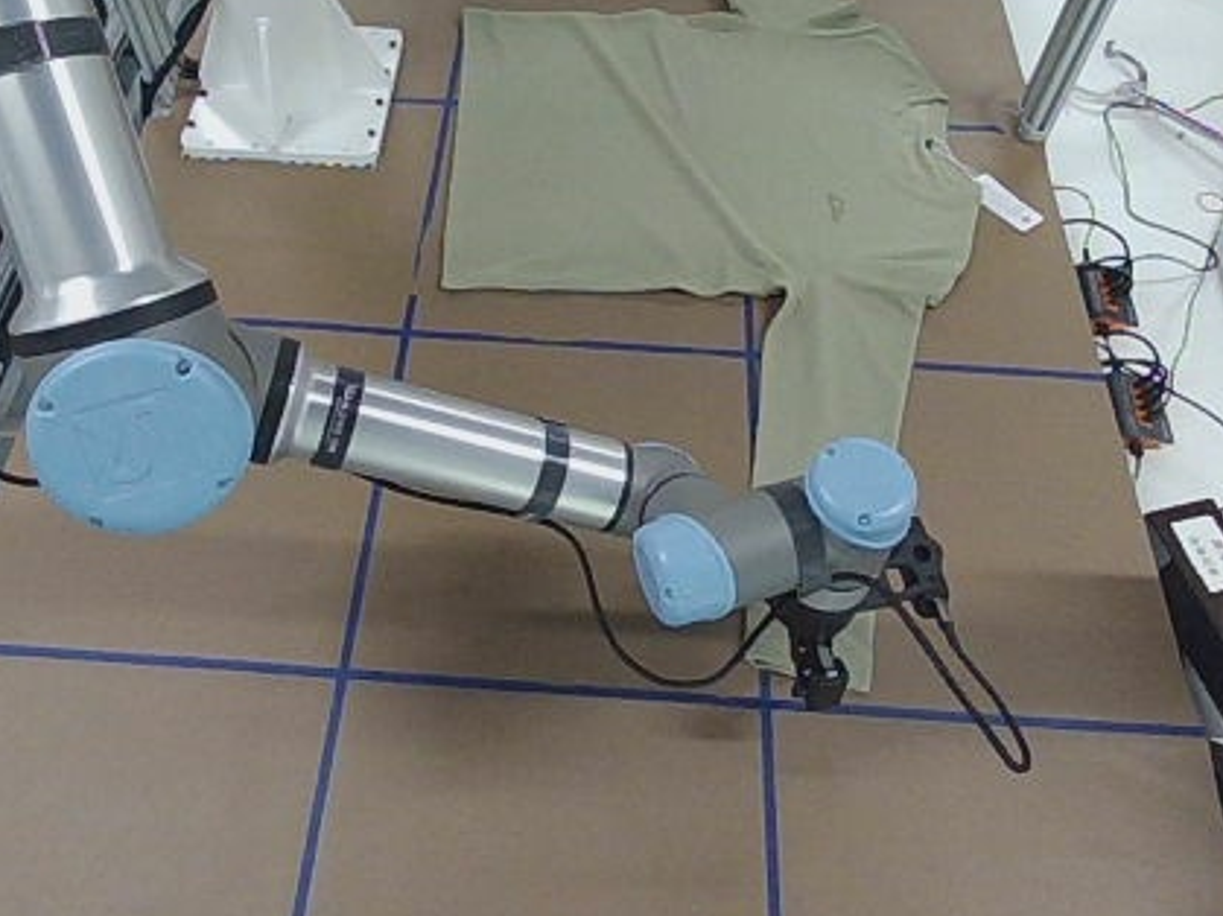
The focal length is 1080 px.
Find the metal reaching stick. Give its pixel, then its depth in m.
(1183, 126), 1.605 m
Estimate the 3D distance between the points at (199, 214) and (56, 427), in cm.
83.1
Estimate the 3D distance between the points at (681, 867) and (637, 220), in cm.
74.7
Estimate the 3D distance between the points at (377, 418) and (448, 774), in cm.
37.8
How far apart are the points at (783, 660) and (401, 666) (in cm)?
36.4
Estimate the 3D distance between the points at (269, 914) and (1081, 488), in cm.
89.3
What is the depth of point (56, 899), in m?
0.911
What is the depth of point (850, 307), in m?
1.271
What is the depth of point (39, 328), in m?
0.584
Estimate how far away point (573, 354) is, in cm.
123.2
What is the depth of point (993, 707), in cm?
100.7
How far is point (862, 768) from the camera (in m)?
0.973
